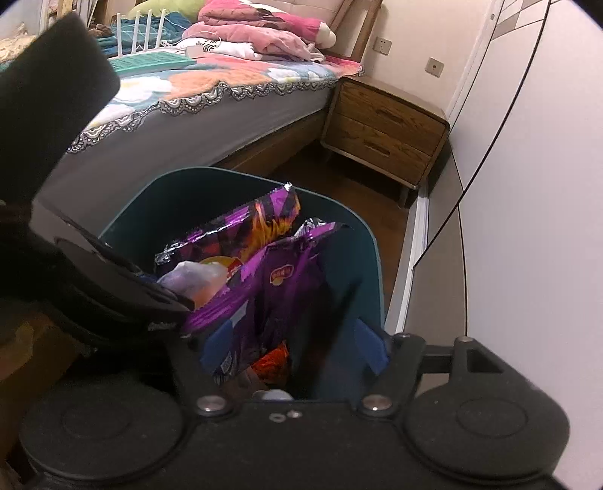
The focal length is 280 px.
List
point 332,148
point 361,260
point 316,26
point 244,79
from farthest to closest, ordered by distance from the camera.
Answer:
point 332,148, point 316,26, point 244,79, point 361,260

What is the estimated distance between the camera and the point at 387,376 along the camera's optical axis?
2.69 inches

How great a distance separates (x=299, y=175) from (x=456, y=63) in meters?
1.02

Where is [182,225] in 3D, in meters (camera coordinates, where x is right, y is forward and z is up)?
(-0.130, 0.294, 0.035)

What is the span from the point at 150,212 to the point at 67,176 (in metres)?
0.15

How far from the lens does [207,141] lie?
50.0 cm

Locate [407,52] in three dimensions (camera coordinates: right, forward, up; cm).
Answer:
(55.3, 105.6, 103.5)

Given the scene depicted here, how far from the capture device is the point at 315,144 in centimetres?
122.3

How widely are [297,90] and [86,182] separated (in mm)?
654

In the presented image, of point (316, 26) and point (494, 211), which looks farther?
point (316, 26)

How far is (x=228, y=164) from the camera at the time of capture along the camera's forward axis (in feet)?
2.01

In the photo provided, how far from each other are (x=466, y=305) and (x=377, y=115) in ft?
2.97

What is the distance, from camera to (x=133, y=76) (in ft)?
1.29

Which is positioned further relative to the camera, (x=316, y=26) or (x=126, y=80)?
(x=316, y=26)

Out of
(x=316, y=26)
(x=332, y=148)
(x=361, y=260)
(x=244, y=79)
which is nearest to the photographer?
(x=361, y=260)

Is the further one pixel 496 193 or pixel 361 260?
pixel 496 193

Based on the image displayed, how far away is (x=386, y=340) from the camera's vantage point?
0.317ft

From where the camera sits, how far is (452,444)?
3.9 centimetres

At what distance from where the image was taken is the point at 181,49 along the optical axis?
71.5 cm

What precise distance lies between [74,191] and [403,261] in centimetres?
90.3

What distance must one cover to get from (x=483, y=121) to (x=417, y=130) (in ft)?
1.20

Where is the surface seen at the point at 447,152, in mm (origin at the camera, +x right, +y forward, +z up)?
(671, 1068, 471)

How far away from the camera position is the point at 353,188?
1207 mm
